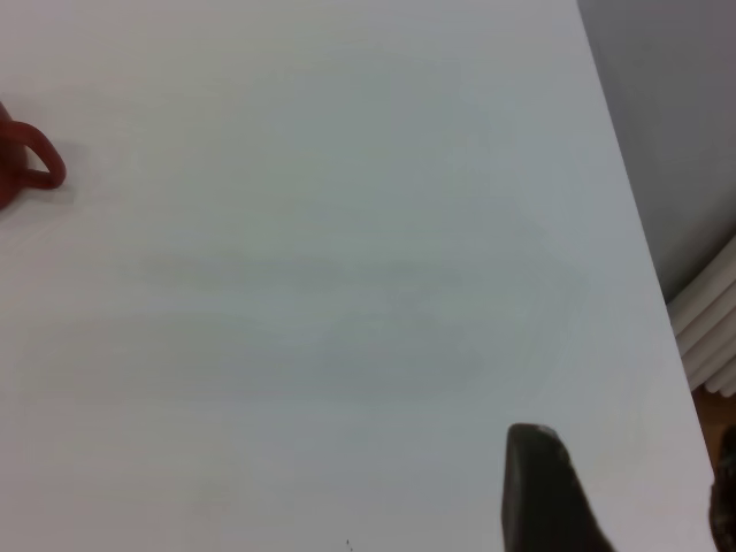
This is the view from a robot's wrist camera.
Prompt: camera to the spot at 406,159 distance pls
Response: 597 mm.

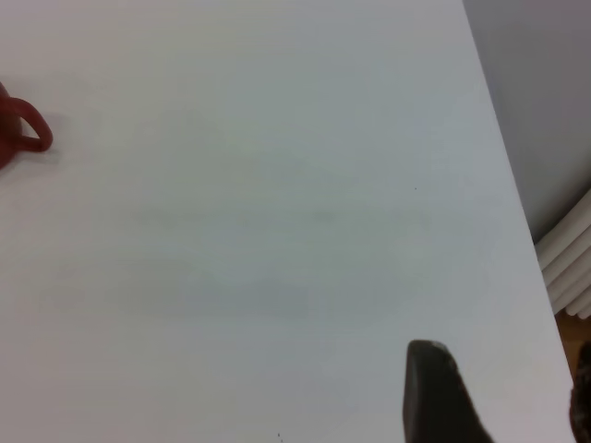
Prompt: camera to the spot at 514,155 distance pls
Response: 1058 mm.

